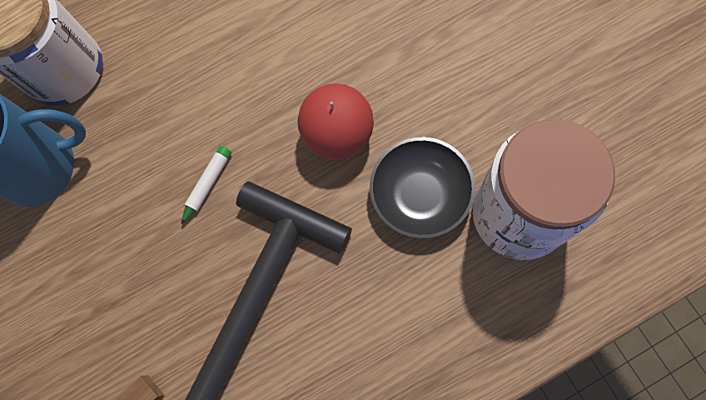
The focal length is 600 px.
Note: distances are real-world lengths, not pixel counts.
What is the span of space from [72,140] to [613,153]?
52.5 cm

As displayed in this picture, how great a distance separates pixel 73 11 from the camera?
65.6 centimetres

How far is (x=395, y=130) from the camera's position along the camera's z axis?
0.597 meters

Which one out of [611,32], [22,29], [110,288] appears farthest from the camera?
[611,32]

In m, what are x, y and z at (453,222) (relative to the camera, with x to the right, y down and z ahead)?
(0.093, 0.020, 0.552)

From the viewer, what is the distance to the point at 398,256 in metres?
0.564

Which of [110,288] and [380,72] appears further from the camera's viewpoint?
[380,72]

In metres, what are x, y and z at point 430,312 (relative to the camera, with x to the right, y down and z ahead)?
(0.072, 0.103, 0.549)

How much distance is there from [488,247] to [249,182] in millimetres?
235

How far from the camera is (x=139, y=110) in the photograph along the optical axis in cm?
62.0

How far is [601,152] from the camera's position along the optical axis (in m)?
0.438

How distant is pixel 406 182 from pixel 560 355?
0.690 ft

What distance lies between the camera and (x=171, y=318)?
56.2 centimetres

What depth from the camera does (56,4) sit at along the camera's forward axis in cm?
54.8

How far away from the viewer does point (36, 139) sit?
54.3cm

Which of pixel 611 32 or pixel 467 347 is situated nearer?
pixel 467 347

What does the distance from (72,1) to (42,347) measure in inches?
14.63

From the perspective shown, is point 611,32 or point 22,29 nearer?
point 22,29

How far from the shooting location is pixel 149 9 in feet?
2.134

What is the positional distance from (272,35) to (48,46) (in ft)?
0.704

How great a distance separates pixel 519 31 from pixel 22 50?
18.68 inches

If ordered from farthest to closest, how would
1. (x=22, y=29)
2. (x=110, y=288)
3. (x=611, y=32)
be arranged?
(x=611, y=32)
(x=110, y=288)
(x=22, y=29)

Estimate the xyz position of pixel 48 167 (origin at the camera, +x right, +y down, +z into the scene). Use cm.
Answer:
(-28.9, -3.0, 56.7)
